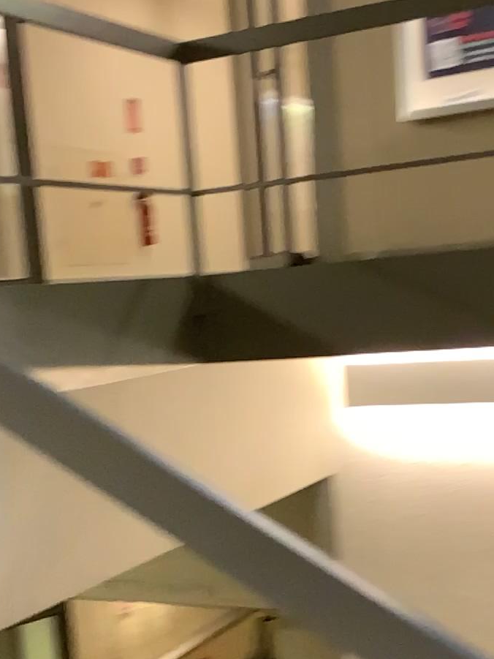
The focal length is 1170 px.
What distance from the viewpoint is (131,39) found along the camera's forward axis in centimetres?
440

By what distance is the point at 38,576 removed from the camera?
414 cm

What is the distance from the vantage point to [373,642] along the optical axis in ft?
4.30

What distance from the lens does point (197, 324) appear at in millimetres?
4350

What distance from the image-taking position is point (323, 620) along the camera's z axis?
1313 mm

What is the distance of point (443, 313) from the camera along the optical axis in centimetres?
427

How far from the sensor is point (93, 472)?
1380mm

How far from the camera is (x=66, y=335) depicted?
3672 mm
